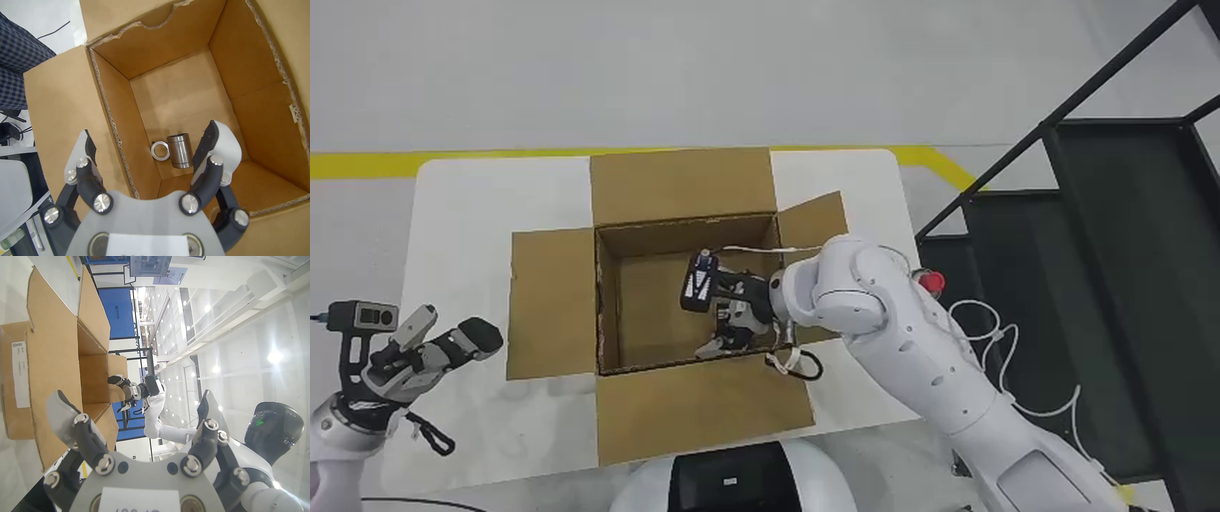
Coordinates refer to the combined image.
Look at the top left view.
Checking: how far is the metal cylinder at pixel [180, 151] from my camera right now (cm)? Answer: Around 24.4 cm
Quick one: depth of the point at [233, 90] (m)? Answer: Around 0.235 m
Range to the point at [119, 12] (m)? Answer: Around 0.161 m
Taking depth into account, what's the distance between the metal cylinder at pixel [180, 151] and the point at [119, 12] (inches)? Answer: Around 10.3 in
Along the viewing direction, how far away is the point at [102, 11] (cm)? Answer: Around 16.7 cm
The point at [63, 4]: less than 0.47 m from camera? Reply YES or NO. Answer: NO
